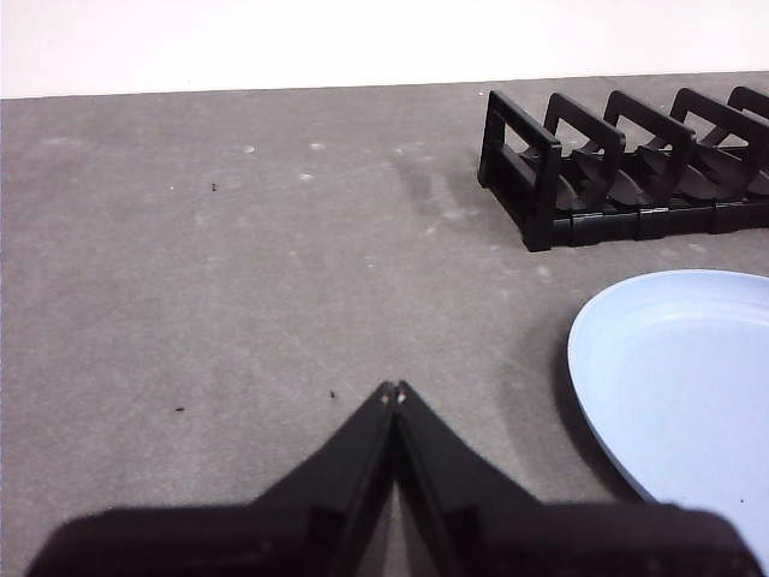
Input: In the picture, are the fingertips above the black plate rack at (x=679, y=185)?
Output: No.
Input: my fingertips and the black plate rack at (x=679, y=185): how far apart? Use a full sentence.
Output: The gap between the jaw tips and the black plate rack at (x=679, y=185) is about 37.6 centimetres.
